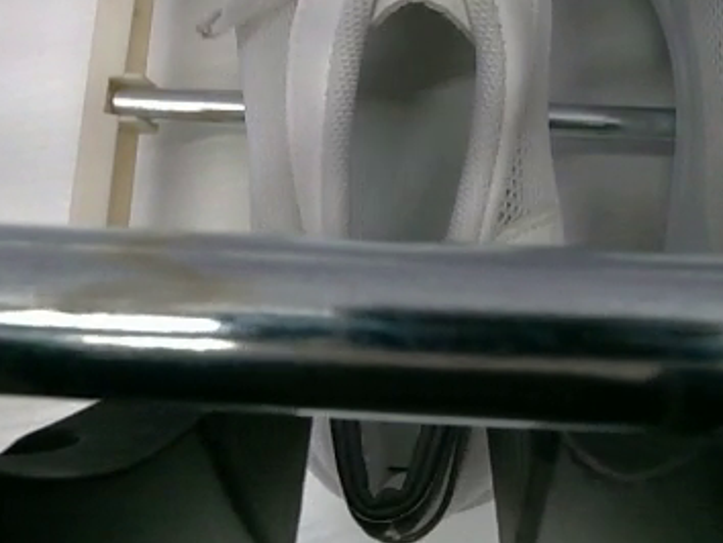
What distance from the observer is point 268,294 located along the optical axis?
58 mm

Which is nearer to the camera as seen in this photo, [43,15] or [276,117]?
[276,117]

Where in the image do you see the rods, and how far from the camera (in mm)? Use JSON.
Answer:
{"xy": [630, 331], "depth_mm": 54}

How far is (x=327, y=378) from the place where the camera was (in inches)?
2.27

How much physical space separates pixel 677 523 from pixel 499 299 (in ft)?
0.061

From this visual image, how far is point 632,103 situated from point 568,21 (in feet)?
0.101

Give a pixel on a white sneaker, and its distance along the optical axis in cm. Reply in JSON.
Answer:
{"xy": [384, 5], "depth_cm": 13.0}

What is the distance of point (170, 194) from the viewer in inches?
9.51

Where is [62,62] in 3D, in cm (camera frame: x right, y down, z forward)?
(-9.2, -6.5, 25.0)

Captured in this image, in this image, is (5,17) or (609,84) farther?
(5,17)

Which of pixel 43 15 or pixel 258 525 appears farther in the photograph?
pixel 43 15

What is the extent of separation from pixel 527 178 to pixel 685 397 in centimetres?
8.3

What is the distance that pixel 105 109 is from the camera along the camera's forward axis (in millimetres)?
212

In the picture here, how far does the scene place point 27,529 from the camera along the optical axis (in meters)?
0.051

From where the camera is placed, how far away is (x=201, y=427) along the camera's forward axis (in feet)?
0.267

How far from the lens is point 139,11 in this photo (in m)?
0.220

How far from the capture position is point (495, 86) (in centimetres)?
12.6

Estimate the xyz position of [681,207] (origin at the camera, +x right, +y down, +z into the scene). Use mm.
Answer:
(72, -14, 173)
